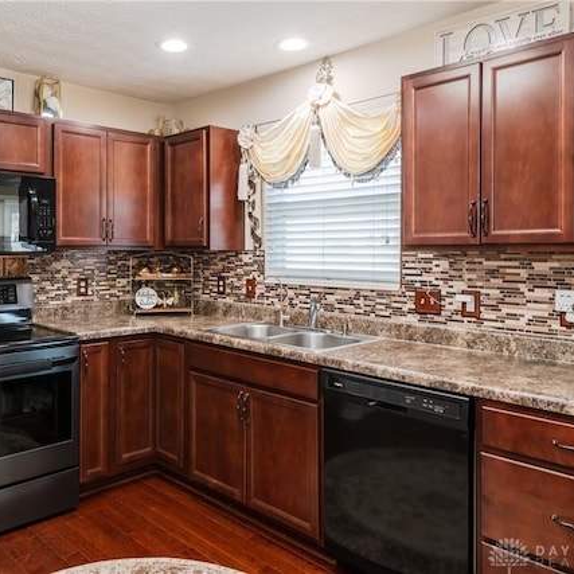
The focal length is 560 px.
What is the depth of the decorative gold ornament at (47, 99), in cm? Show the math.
Endpoints: (47, 76), (47, 117)
True span ≈ 24.8 cm
Apparent span = 117 - 76 = 41 px
Distance = focal length × true span / apparent span = 560 × 24.8 / 41 = 338.7 cm
